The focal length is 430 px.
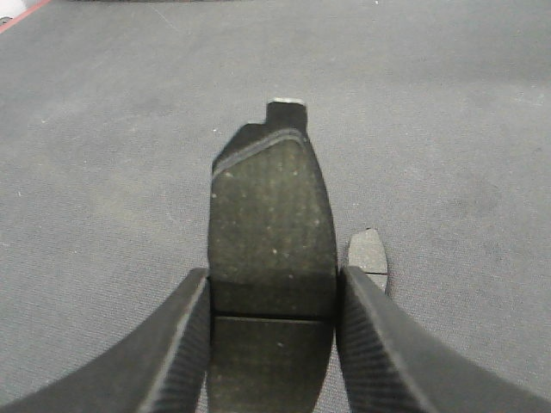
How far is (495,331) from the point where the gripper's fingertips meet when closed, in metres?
0.273

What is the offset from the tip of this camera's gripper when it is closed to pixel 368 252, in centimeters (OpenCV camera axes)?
(8.2, 2.3, 25.4)

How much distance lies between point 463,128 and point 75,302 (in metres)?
0.450

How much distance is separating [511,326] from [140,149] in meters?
0.451

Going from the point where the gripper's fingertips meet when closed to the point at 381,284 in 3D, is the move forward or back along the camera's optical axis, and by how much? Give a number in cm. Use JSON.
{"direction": "forward", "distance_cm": 23.0}

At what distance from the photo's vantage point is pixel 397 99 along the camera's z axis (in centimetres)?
55.3

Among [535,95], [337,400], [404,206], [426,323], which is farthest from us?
[535,95]

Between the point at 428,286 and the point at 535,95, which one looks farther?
the point at 535,95

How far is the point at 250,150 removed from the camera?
0.109 metres

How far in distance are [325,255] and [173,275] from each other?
0.323 metres

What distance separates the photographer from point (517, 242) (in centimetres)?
37.6

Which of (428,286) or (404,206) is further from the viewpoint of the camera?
(404,206)

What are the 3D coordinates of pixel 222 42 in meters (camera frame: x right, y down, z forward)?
(-0.091, -0.262, 0.746)

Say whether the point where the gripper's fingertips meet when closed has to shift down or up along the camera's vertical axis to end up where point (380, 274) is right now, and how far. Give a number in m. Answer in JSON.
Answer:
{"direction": "down", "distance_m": 0.039}

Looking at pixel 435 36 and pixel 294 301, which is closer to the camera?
pixel 294 301

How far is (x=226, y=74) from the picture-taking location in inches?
26.16

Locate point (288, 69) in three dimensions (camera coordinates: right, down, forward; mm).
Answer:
(21, -188, 648)

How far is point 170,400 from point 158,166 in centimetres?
47.4

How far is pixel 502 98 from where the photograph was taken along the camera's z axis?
522 mm

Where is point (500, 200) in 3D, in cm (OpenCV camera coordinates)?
(21.6, 0.8, 41.0)

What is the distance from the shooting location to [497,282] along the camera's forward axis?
35.2 cm

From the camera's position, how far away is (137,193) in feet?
1.629

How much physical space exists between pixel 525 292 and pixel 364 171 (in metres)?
0.191

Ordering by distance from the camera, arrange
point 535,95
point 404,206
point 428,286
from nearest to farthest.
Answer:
point 428,286
point 404,206
point 535,95

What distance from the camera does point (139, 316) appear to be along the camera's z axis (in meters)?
0.381

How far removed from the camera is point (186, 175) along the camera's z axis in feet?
1.660

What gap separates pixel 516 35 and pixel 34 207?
2.251 feet
